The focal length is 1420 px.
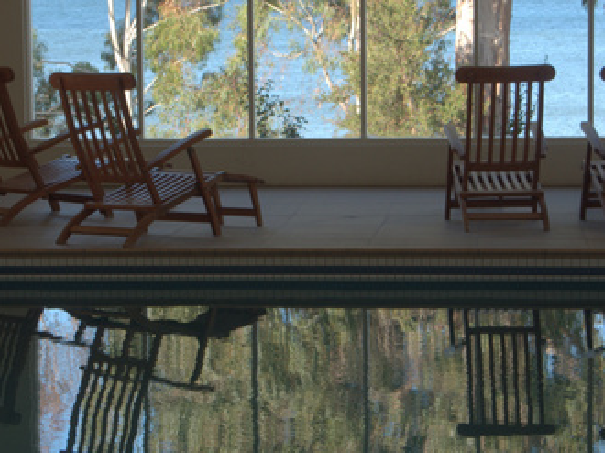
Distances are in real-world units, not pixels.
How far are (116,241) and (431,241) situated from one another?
6.25 ft

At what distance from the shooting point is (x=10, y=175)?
11.0 meters

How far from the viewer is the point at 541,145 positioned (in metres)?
8.47

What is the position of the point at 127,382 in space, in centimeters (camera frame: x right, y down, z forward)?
(-76, 67, 617)

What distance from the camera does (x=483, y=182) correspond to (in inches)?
342

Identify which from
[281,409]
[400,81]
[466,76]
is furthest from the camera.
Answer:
[400,81]

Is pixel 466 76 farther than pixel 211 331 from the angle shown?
Yes

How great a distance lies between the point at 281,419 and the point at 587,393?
1.30 metres

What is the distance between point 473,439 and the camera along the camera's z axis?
5294 millimetres

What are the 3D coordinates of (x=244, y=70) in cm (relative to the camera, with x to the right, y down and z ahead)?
(-44, -119, 1084)

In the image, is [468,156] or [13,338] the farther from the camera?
[468,156]

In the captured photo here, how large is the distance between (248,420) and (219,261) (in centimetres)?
254

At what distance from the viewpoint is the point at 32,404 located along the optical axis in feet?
19.3

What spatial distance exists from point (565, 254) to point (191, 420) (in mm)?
2975

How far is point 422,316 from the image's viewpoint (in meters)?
7.28

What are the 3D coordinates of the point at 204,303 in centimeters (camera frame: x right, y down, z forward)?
(-53, 41, 766)

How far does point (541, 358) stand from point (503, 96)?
95.3 inches

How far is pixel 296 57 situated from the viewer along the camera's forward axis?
10797mm

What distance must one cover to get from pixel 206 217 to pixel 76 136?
975 millimetres

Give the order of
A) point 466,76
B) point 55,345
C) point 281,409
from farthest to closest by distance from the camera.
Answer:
1. point 466,76
2. point 55,345
3. point 281,409

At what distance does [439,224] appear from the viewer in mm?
8824

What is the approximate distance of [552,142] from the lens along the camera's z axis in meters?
10.5

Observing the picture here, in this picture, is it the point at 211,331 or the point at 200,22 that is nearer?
the point at 211,331
